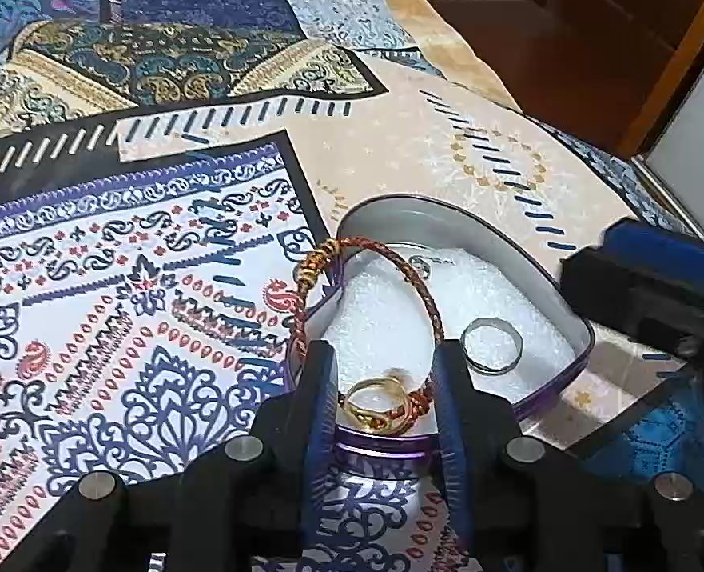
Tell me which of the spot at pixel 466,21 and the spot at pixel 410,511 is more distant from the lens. The spot at pixel 466,21 sits farther back.
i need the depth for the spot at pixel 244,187 It's 22.2cm away.
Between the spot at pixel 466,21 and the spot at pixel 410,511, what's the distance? Close to 184.8cm.
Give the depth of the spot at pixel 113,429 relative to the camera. Maybe 15.7cm.
